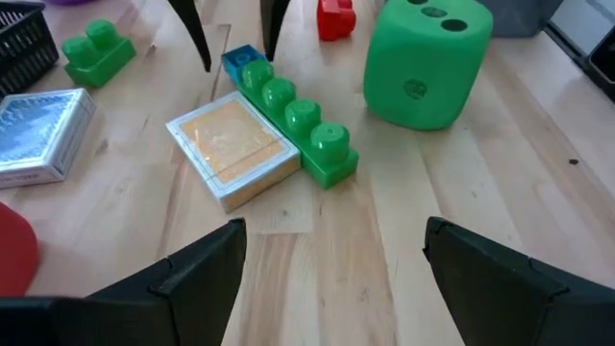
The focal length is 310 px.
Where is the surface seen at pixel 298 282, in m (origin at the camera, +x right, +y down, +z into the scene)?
(-0.007, 0.064, 0.187)

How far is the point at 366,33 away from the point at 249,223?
0.27 meters

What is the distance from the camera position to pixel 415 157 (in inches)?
9.57

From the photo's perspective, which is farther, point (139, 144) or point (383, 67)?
point (139, 144)

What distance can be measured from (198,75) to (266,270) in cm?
21.8

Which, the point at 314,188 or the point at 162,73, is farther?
the point at 162,73

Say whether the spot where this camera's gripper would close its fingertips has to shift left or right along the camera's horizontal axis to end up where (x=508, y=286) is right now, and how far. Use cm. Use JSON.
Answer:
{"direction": "right", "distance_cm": 3.4}

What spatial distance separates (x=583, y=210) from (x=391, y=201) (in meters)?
0.13

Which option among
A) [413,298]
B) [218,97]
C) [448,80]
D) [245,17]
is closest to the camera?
[413,298]

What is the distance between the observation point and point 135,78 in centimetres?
31.3

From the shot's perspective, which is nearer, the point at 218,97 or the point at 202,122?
the point at 202,122

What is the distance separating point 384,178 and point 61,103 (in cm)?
27.4

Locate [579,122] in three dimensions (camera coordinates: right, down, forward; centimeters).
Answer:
(22.9, -4.6, 26.2)

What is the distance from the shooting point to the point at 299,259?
195mm

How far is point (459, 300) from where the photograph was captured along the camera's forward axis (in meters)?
0.09

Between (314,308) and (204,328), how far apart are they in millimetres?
115

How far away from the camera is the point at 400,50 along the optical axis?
0.702 ft

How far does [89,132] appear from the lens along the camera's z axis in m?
0.27

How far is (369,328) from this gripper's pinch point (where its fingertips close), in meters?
0.09

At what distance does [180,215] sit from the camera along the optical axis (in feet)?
0.70

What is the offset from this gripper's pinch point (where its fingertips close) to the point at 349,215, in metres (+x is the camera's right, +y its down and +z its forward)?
(0.016, 0.008, 0.103)

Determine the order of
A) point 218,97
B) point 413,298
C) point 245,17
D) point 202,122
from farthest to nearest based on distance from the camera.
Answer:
point 245,17 → point 218,97 → point 202,122 → point 413,298

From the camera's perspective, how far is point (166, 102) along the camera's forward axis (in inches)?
11.35

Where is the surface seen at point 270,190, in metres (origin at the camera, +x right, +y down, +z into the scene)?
(-0.029, 0.011, 0.226)

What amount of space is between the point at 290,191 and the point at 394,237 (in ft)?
0.26

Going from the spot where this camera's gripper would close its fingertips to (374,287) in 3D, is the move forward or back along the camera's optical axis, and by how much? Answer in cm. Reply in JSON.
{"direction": "forward", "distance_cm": 7.5}

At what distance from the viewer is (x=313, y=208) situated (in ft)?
0.71
